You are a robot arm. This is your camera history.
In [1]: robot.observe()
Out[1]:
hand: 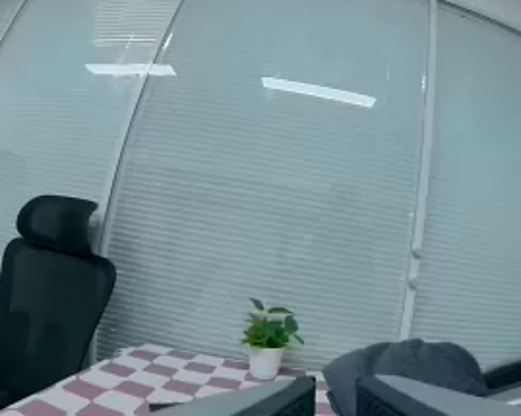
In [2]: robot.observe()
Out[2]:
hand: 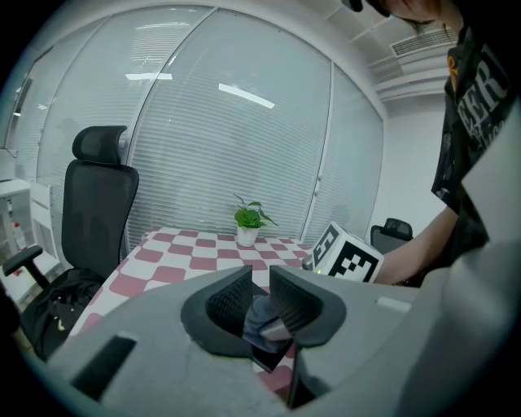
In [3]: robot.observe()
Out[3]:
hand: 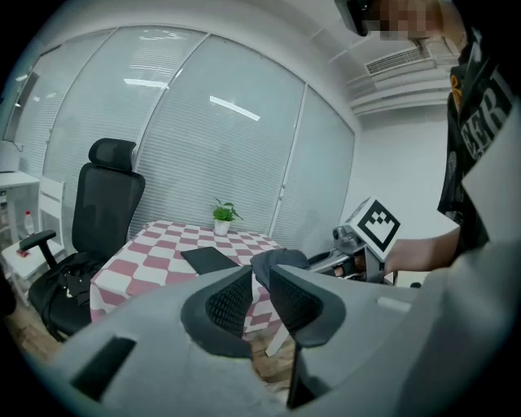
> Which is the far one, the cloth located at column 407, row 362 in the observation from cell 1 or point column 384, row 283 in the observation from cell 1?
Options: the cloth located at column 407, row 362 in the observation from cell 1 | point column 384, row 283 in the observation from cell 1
point column 384, row 283 in the observation from cell 1
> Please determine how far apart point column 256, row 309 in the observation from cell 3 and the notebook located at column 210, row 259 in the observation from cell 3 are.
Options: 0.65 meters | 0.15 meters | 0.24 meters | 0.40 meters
0.24 meters
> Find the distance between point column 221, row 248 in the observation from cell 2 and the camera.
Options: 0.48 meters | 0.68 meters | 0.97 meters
0.48 meters
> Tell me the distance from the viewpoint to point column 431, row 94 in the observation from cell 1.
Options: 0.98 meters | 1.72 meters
0.98 meters
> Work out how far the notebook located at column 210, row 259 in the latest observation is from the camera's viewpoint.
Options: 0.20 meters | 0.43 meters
0.43 meters
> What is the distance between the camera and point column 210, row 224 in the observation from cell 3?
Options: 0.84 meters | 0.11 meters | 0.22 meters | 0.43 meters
0.84 meters
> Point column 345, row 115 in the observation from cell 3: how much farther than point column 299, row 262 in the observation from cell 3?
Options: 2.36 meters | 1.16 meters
1.16 meters
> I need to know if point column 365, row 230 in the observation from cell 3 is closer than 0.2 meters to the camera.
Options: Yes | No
Yes
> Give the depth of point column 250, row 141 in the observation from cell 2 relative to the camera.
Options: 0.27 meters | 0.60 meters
0.60 meters
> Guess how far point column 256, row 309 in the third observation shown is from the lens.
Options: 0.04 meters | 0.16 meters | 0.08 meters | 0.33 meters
0.33 meters
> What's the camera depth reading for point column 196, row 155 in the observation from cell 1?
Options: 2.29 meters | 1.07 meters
1.07 meters
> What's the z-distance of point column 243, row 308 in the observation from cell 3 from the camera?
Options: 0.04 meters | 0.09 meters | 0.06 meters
0.09 meters
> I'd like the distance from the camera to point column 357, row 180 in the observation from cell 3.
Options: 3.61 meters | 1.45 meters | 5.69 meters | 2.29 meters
1.45 meters
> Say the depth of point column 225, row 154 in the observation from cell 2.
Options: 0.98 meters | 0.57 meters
0.57 meters
